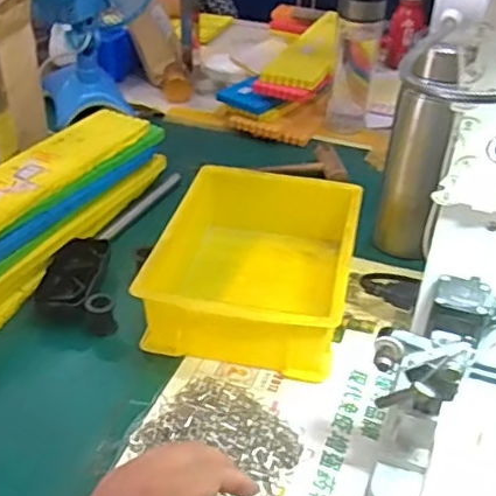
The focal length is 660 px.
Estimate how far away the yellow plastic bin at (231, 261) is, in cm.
64.5
